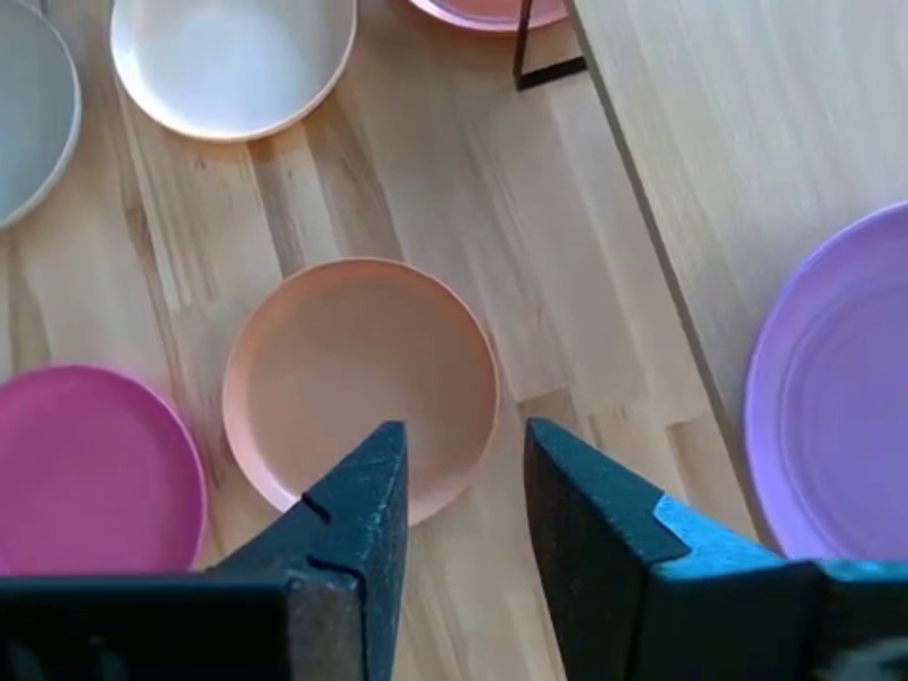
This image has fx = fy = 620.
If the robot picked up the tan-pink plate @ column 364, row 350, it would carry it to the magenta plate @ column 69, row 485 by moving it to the left in the frame.
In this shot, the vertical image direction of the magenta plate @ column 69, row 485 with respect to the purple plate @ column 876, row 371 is down.
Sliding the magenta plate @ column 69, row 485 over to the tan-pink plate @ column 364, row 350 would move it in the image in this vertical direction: up.
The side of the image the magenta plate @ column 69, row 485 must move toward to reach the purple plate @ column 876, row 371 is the right.
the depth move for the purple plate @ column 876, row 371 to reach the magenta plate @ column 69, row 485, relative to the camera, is farther
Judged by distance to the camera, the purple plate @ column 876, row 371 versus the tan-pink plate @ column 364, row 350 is closer.
